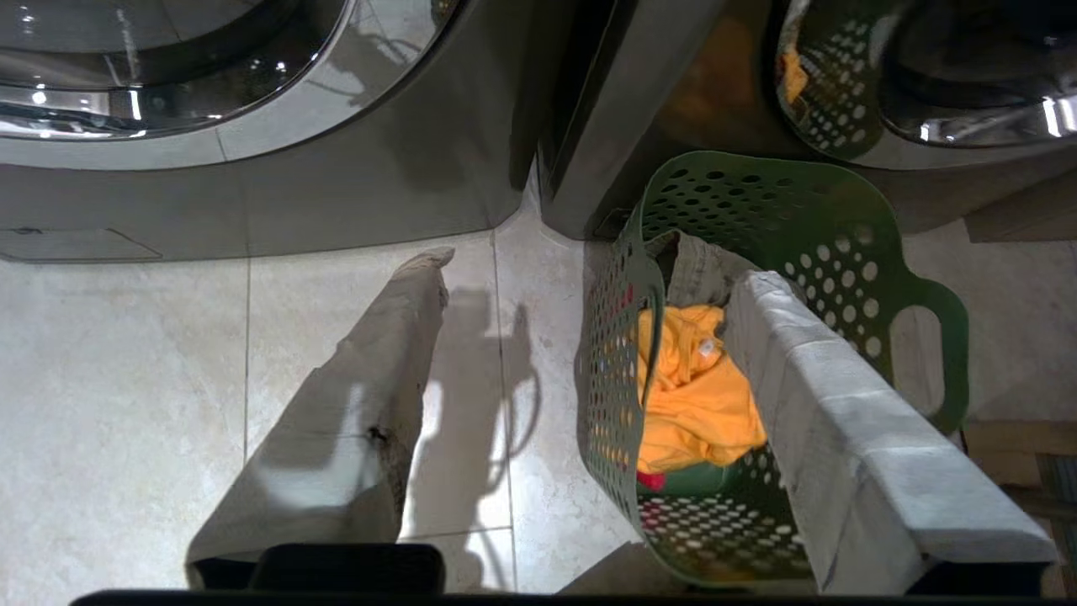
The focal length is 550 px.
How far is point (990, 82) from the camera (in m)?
0.43
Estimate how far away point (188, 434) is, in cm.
68.3
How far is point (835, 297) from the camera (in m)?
0.60
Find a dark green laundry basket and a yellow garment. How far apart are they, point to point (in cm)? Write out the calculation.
Dark green laundry basket: pixel (794, 213), depth ≈ 61.8 cm
Yellow garment: pixel (701, 422), depth ≈ 58.9 cm
Gap in the image plane ≈ 25.8 cm
Depth gap = 61.8 − 58.9 = 2.9 cm
Total distance = √(gap in the image plane² + depth gap²) = √(25.8² + 2.9²) = 26.0 cm
